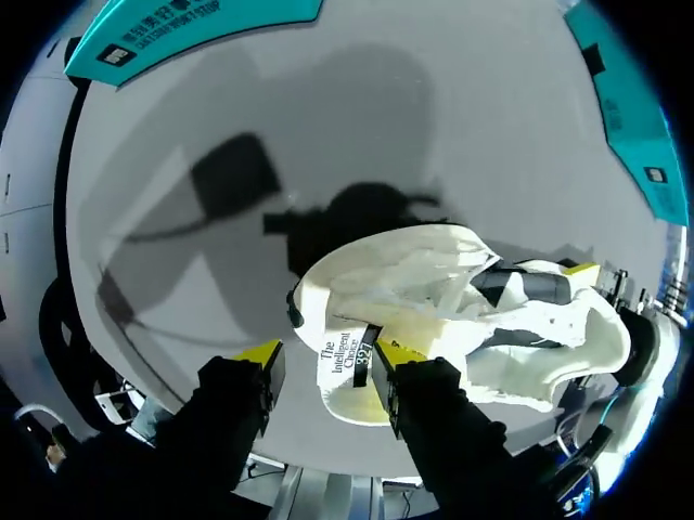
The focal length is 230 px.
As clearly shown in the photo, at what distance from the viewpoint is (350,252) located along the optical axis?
0.483ft

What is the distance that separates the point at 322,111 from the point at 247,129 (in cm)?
6.7

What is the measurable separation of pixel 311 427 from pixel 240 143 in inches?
13.16

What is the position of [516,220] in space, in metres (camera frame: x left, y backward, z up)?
(-0.158, -0.158, 0.035)

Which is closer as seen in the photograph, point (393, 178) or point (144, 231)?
point (393, 178)

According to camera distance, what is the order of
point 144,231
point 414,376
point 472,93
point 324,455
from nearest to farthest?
point 414,376 → point 472,93 → point 144,231 → point 324,455

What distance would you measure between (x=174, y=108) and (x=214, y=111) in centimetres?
7.0

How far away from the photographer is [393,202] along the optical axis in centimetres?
16.9

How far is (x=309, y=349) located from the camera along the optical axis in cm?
20.9

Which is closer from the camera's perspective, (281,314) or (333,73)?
(333,73)

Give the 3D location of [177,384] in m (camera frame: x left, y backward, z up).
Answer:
(0.263, -0.263, -0.203)

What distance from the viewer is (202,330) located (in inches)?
8.78

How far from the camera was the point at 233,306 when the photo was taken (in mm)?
208

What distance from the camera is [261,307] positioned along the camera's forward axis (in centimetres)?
20.4

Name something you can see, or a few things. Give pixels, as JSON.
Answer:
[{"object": "limp tongue", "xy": [345, 367]}]

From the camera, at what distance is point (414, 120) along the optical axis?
0.151 metres

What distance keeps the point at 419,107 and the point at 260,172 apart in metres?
0.141

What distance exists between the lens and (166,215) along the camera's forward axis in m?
0.195
